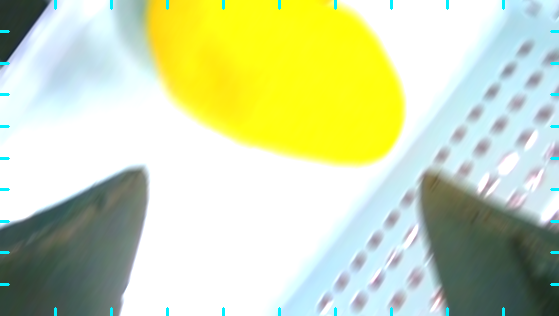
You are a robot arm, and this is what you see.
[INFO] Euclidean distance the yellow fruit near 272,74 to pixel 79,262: 78 millimeters.
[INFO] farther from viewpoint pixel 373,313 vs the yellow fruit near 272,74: Pixel 373,313.
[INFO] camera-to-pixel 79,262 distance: 105 millimeters.
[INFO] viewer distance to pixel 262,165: 224 millimeters.
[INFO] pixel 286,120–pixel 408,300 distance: 136 millimeters.
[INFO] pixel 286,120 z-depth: 152 millimeters.
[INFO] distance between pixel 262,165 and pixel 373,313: 99 millimeters.
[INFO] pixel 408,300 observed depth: 238 millimeters.
